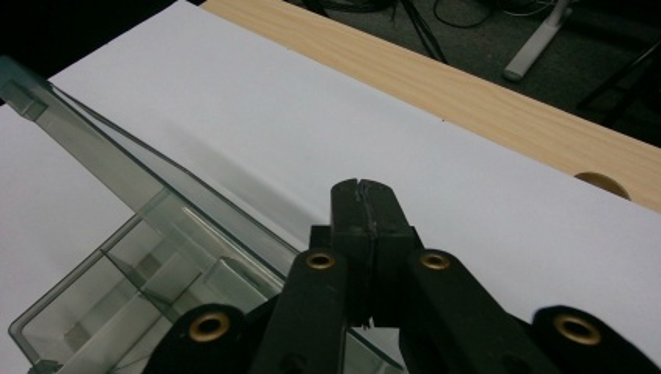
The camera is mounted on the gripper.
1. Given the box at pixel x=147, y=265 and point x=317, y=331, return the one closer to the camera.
Point x=317, y=331.
